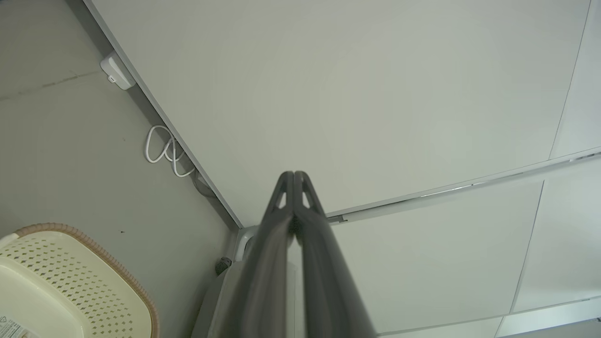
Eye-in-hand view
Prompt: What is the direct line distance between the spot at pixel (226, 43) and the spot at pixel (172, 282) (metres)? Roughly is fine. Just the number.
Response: 0.69

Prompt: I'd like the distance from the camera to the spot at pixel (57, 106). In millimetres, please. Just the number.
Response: 479

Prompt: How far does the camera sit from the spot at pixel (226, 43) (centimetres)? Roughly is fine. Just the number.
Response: 59

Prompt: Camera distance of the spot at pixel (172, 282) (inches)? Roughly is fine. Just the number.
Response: 26

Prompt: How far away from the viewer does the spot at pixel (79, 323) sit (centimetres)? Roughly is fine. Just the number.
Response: 39

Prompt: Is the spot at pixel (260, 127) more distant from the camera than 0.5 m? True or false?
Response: True

